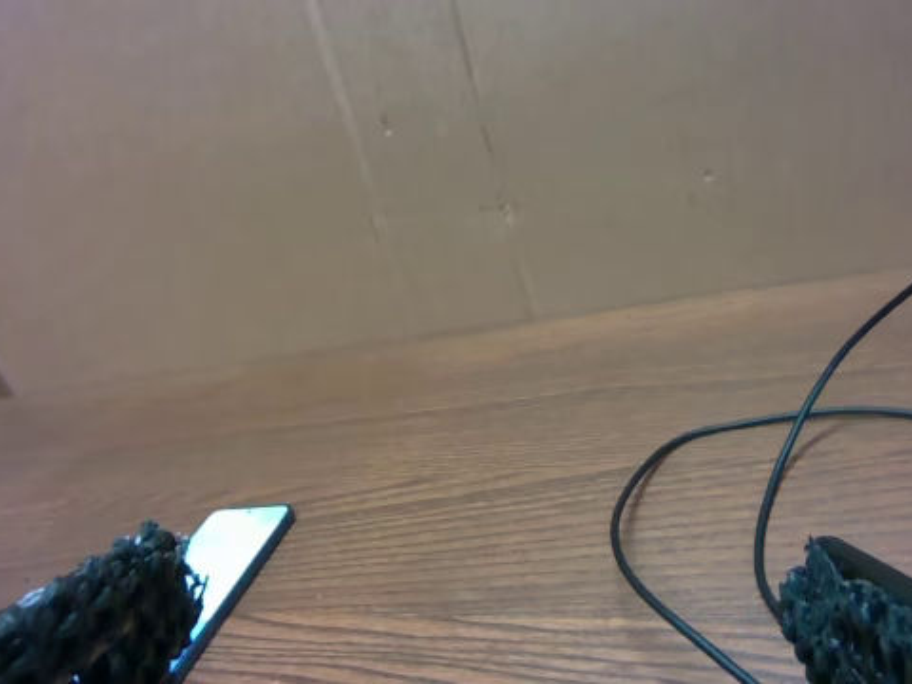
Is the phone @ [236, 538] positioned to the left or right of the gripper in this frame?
left

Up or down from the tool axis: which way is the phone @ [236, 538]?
down

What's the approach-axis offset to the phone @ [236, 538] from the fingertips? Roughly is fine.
10 inches

